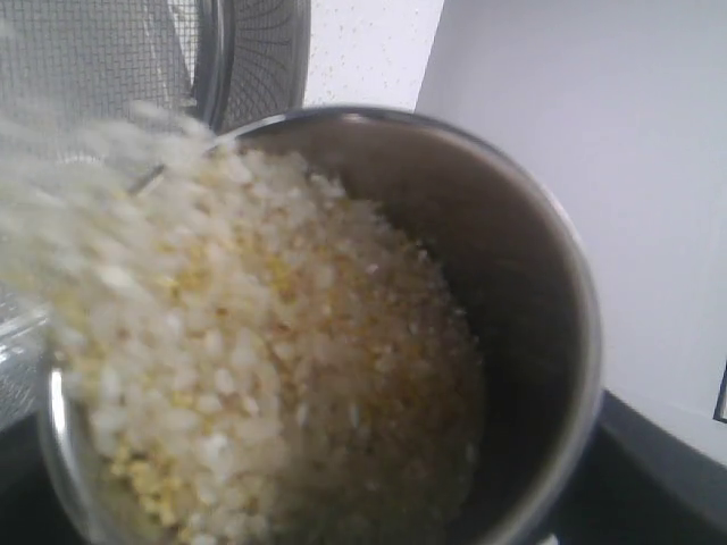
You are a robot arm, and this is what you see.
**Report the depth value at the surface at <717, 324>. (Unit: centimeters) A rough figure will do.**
Estimated at 80cm.

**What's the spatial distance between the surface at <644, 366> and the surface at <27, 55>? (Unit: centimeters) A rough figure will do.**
85cm or so.

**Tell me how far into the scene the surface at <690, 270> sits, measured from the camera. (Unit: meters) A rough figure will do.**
Somewhere near 0.82m.

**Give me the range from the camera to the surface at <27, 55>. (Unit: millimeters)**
Looks like 181mm.

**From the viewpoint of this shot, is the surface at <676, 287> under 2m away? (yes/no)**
yes

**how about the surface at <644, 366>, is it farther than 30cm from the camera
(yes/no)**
yes

